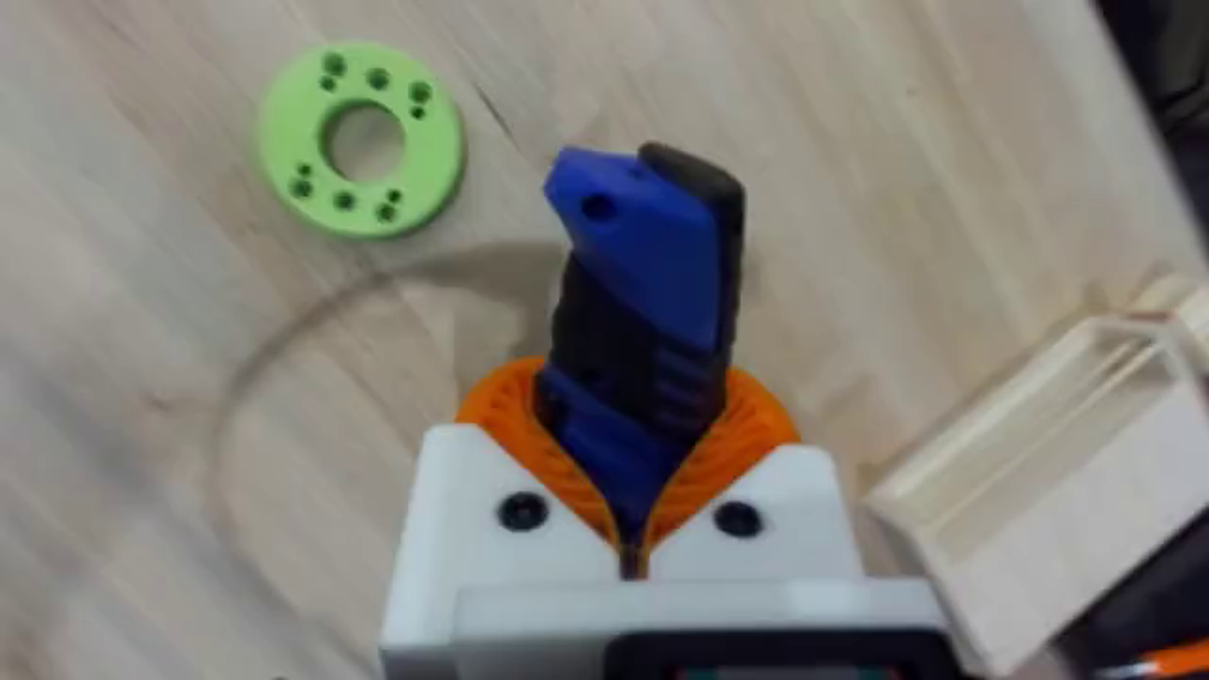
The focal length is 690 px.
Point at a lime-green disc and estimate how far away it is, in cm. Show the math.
Pixel: (354, 74)
Opposite edges: (259, 140), (461, 140)
Apparent size = 461 - 259 = 202 px
Real size ~ 8.8 cm
Distance from the camera = focal length * real size / apparent size = 690 * 8.8 / 202 = 30.1 cm
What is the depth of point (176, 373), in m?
0.326
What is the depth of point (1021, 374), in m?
0.422
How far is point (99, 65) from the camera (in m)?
0.307
